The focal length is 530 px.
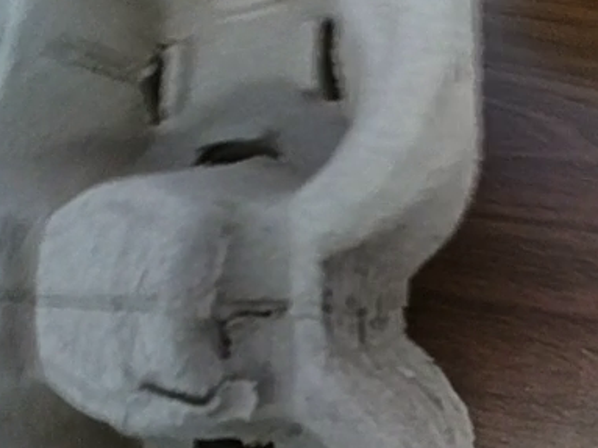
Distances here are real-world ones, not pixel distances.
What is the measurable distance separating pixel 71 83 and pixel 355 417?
9.6 centimetres

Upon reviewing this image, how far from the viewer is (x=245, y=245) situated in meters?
0.072

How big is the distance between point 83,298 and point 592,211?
151 mm

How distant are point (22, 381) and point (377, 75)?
3.48 inches

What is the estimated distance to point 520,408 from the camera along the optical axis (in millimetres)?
150

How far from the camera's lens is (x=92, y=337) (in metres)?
0.078

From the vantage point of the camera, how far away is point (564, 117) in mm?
163

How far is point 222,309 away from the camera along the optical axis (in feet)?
0.239

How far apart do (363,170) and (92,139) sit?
75 millimetres

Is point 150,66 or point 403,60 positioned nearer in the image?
point 403,60

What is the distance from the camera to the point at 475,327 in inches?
6.32

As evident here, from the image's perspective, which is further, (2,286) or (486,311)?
(486,311)

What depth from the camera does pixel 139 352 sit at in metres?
0.073

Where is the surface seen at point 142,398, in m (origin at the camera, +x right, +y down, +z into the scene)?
(-0.024, 0.025, 0.073)

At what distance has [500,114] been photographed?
171mm

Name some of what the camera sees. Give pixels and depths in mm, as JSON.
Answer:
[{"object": "pulp cup carrier", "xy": [189, 283], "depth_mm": 73}]

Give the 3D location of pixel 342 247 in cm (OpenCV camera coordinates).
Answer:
(0.6, 0.3, 6.9)

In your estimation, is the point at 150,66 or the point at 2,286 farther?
the point at 150,66
